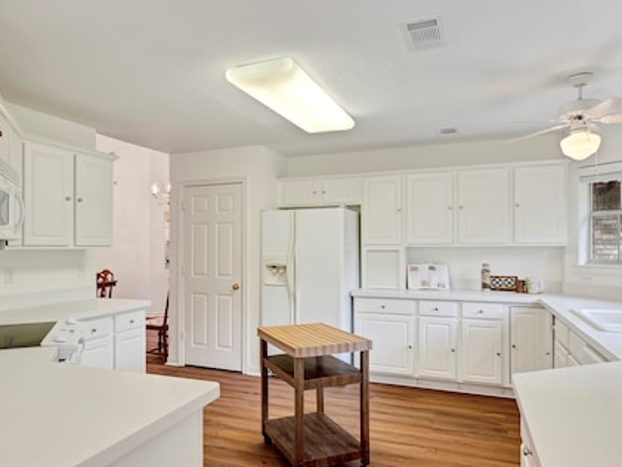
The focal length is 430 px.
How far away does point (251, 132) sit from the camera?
4.08 metres

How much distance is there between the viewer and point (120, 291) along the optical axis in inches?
287

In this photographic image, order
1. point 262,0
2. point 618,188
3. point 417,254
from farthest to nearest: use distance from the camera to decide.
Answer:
point 417,254 > point 618,188 > point 262,0

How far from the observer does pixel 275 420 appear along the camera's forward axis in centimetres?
304

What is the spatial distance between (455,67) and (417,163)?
2118 millimetres

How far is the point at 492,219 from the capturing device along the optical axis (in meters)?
4.25

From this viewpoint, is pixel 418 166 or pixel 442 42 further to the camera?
pixel 418 166

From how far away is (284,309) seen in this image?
440cm

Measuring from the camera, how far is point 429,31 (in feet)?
7.33

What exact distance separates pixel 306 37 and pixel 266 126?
168cm

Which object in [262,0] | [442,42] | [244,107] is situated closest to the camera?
[262,0]

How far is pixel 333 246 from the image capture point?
14.0ft

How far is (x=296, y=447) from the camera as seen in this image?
2.46m

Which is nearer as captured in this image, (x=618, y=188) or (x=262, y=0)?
(x=262, y=0)

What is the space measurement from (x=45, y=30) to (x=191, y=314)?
3264mm

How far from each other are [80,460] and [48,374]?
29.7 inches

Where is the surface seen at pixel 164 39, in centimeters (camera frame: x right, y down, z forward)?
(-78, -103, 225)

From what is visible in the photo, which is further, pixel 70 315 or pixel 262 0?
pixel 70 315

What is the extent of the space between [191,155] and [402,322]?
2.92m

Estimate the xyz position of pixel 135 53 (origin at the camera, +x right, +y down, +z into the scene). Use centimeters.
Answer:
(-101, -102, 241)

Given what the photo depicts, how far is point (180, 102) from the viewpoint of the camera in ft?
10.5

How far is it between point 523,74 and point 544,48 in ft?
1.23

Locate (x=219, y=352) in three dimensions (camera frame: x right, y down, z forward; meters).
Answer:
(-1.02, 1.31, 4.64)
